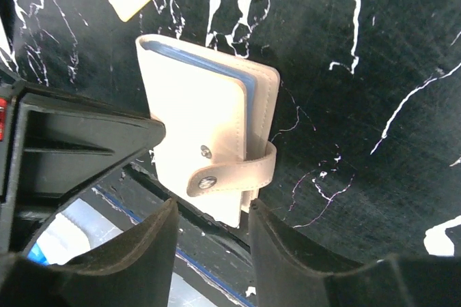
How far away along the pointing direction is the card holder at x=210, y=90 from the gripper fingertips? 3.5 centimetres.
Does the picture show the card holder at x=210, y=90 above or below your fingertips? Above.
